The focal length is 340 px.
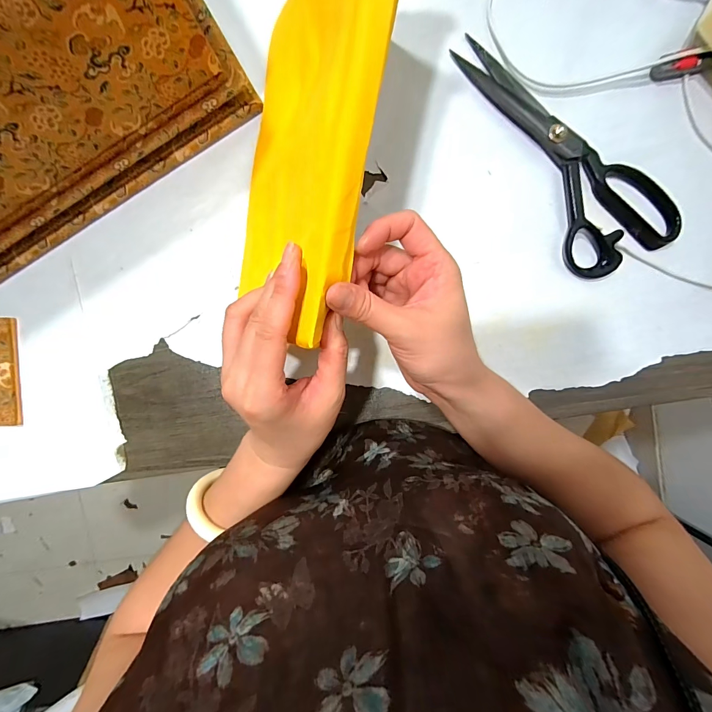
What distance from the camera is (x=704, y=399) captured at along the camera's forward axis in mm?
768

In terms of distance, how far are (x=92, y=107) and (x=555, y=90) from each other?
370mm

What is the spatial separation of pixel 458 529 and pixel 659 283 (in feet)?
0.962

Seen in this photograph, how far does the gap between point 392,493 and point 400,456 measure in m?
0.041

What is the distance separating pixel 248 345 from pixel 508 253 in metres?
0.251

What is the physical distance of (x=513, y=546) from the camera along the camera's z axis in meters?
0.185

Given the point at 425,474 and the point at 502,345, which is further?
the point at 502,345

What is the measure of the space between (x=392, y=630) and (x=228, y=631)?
0.083 m

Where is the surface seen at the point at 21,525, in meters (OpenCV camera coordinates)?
(-1.179, 0.598, 1.213)

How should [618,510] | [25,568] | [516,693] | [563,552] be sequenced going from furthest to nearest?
[25,568], [618,510], [563,552], [516,693]

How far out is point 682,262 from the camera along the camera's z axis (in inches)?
12.41

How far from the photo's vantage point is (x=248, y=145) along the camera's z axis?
1.039 feet

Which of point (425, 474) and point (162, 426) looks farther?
point (162, 426)

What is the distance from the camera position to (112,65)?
230mm

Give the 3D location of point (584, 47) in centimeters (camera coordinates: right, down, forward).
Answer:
(19.6, -26.5, 29.5)

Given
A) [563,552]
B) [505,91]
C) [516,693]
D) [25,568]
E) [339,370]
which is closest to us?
[516,693]

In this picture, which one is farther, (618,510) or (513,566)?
(618,510)

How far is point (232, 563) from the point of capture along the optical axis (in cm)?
20.5

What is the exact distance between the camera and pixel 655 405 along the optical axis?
2.946 ft

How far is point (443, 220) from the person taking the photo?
1.040 ft

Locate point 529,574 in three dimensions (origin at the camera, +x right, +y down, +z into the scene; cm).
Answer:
(8.7, 10.9, 17.1)

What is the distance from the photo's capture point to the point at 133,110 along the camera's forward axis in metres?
0.267

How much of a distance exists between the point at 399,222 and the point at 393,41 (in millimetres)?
207
